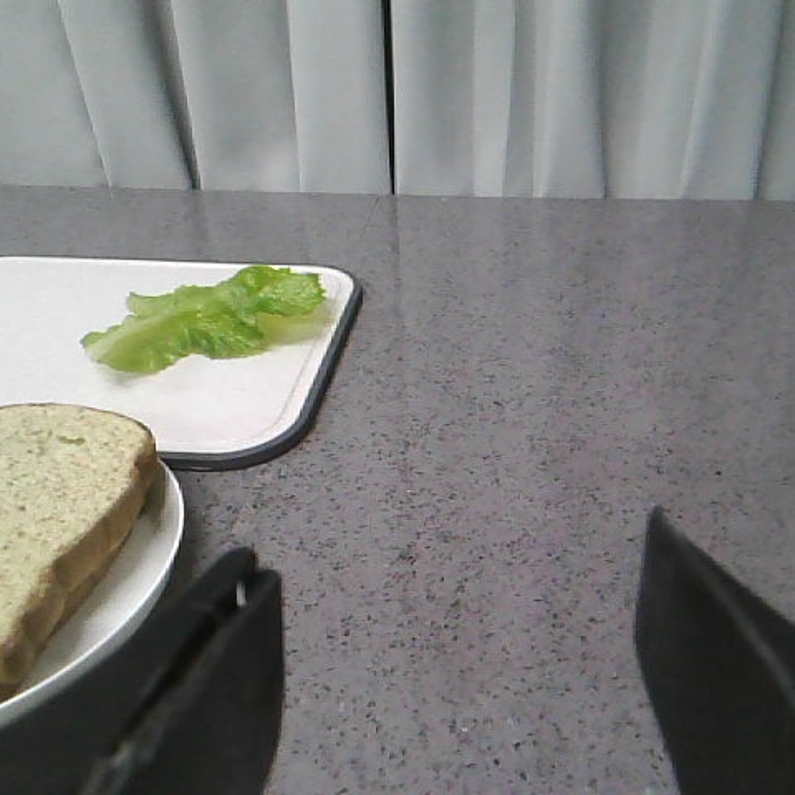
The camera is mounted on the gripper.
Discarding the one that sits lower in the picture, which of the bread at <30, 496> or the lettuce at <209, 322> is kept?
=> the lettuce
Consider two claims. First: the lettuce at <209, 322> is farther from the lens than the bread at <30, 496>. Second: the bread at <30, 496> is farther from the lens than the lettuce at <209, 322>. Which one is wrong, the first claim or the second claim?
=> the second claim
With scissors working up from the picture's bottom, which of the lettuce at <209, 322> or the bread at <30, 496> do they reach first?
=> the bread
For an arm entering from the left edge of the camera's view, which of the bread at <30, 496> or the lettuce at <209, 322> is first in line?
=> the bread
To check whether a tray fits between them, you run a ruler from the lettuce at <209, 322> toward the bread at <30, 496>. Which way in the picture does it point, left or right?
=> left
